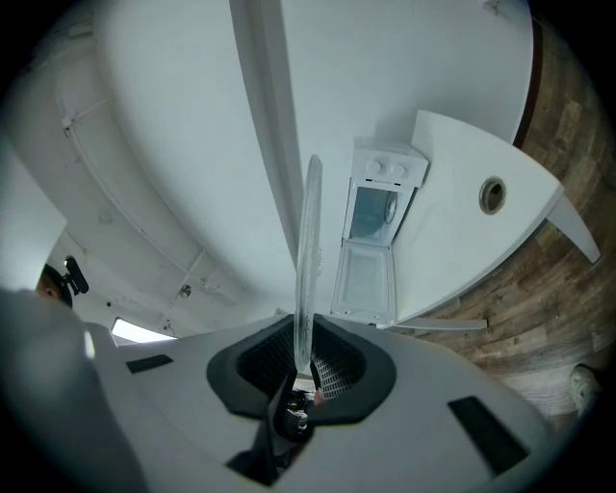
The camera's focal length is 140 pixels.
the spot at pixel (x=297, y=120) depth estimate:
0.630 metres
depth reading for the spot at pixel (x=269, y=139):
0.701 metres
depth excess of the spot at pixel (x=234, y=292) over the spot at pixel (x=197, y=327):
0.844 metres
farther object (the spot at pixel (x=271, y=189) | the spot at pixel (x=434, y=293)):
the spot at pixel (x=271, y=189)
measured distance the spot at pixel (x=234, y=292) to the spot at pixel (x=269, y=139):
3.254 metres
